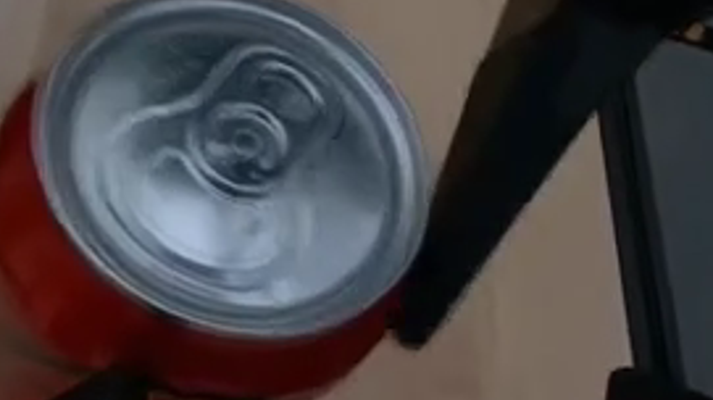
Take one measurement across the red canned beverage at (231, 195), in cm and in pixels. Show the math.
Physical size: about 5.9 cm
Opposite edges: (1, 134), (416, 244)
Apparent size = sqrt((416 - 1)^2 + (244 - 134)^2) = 429 px
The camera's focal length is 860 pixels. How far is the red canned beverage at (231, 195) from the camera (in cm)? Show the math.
Depth = focal length * physical size / apparent size = 860 * 5.9 / 429 = 11.8 cm
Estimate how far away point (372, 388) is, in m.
0.243
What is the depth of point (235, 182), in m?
0.117
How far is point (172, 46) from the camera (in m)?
0.120
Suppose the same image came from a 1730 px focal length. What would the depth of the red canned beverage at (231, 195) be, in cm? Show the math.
Depth = focal length * physical size / apparent size = 1730 * 5.9 / 429 = 23.8 cm
